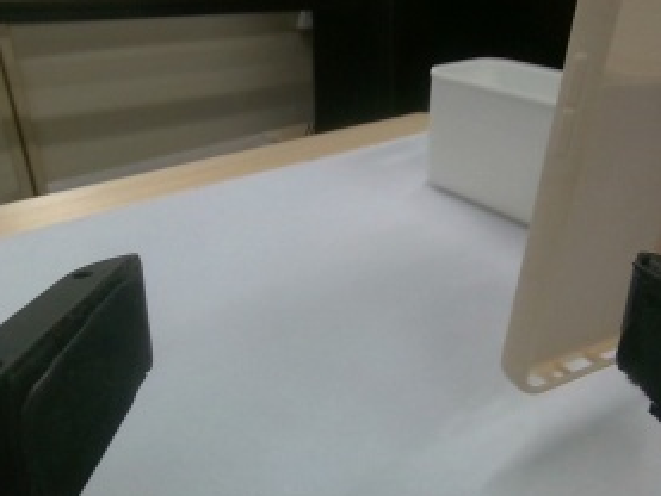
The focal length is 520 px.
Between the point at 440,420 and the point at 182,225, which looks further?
the point at 182,225

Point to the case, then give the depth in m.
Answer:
[633,137], 0.177 m

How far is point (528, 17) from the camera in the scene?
1071 mm

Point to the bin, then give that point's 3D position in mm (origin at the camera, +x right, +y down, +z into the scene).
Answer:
[490,137], at (116, -80, 374)

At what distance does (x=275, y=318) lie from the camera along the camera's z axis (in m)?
0.284

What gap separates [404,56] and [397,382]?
1.301 metres

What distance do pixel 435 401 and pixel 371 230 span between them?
16.0 centimetres

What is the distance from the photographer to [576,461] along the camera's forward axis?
8.33 inches

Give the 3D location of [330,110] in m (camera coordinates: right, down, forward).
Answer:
(0.000, -0.385, 1.450)

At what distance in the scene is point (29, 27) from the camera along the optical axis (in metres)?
1.216

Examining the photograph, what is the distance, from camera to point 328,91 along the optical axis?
4.661ft

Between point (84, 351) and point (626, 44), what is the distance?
0.566ft

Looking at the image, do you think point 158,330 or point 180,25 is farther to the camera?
point 180,25

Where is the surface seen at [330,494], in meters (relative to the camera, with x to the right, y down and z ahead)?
(0.000, 0.092, 0.194)

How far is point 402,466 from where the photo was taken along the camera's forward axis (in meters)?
0.206

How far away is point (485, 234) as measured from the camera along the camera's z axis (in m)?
0.374

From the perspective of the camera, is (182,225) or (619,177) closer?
(619,177)

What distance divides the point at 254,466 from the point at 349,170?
0.305 metres

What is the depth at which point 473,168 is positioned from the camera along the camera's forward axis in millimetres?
394
